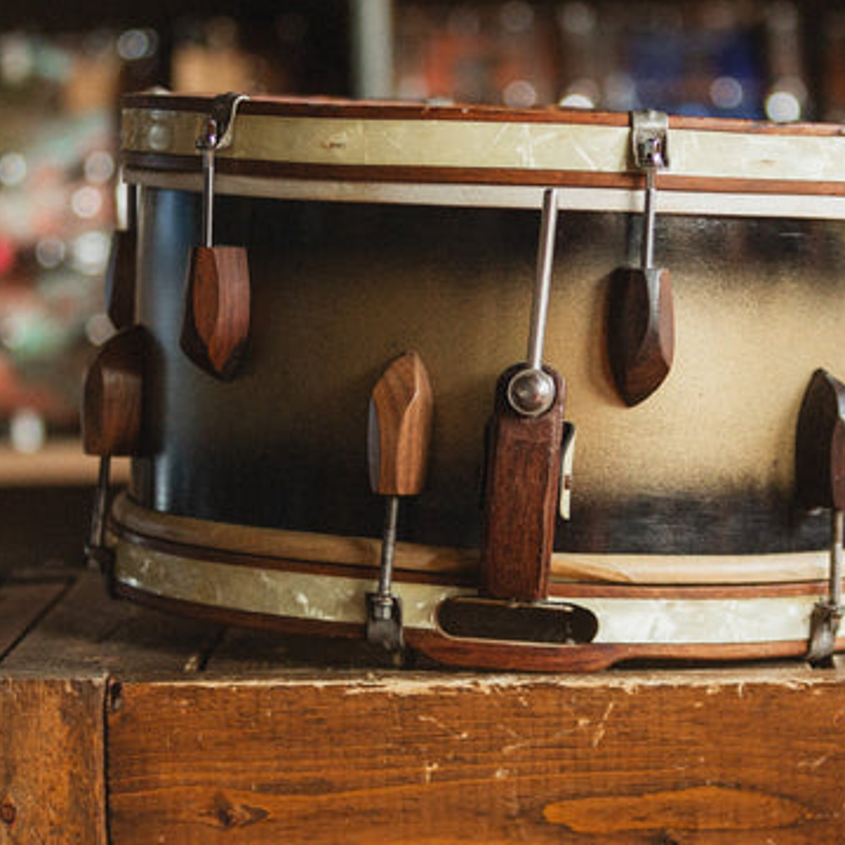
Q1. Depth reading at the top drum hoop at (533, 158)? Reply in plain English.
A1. Roughly 104.7 centimetres.

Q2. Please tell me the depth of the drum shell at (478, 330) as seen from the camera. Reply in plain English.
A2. 106.1 centimetres or so.

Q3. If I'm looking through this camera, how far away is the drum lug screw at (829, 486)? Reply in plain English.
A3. 106.4 centimetres or so.

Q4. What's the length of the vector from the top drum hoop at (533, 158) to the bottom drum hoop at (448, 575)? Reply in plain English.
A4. They're about 19.7 centimetres apart.

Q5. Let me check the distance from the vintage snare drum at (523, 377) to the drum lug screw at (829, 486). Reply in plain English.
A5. It comes to 15.5 centimetres.

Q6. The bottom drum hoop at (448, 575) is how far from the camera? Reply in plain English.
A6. Somewhere near 106.7 centimetres.

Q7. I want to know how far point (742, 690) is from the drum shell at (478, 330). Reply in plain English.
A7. roughly 20.6 centimetres

